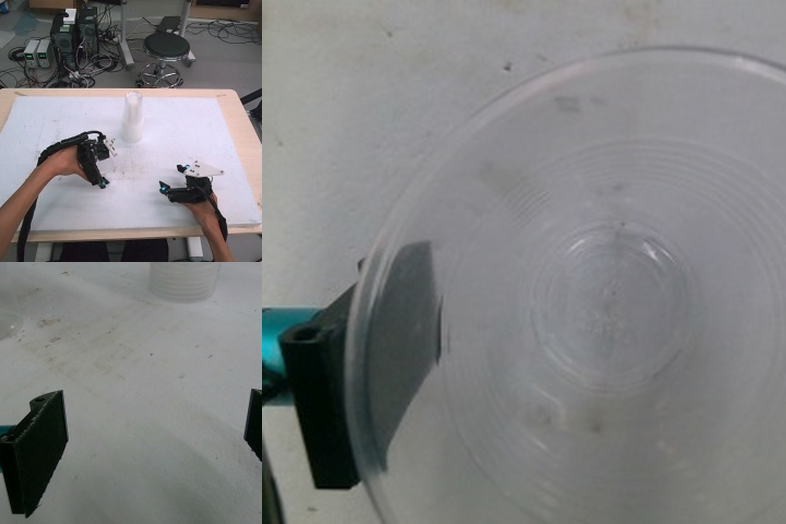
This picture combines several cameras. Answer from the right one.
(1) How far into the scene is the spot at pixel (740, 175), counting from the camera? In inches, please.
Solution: approximately 5.5 inches
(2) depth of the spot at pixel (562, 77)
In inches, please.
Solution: approximately 5.7 inches
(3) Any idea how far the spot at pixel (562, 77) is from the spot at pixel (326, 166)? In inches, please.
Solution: approximately 3.0 inches
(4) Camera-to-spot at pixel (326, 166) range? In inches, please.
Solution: approximately 6.0 inches
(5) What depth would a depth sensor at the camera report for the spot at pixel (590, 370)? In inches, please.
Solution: approximately 5.6 inches
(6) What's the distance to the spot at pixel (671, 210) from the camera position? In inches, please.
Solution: approximately 5.6 inches
